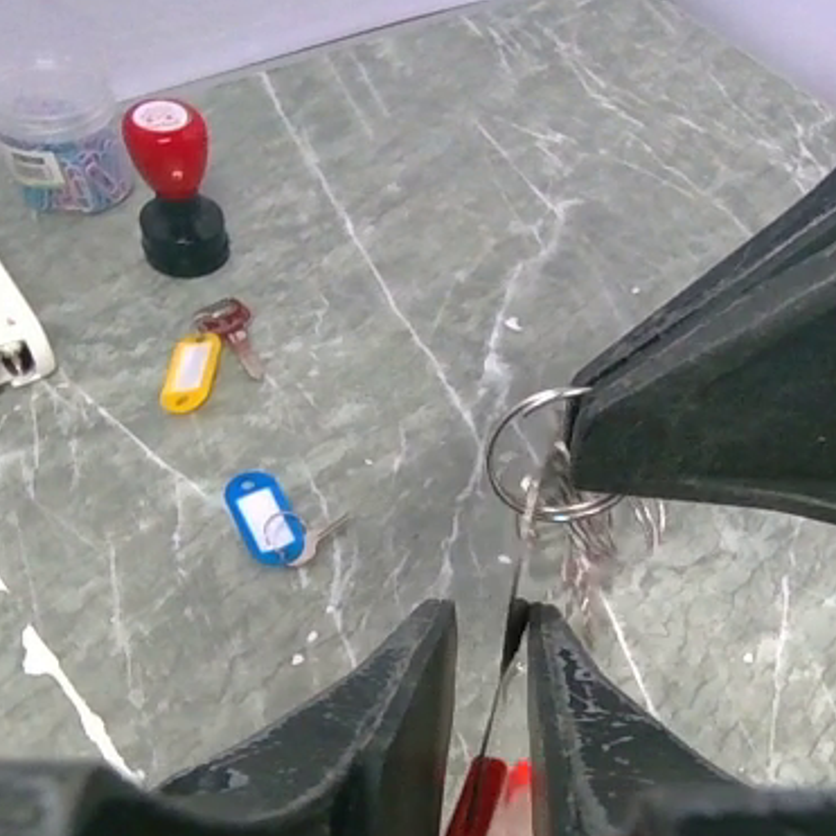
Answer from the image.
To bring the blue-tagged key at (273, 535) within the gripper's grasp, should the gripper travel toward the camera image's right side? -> no
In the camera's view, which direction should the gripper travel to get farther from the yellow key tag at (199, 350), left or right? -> right
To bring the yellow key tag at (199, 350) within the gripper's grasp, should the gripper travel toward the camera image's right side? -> no
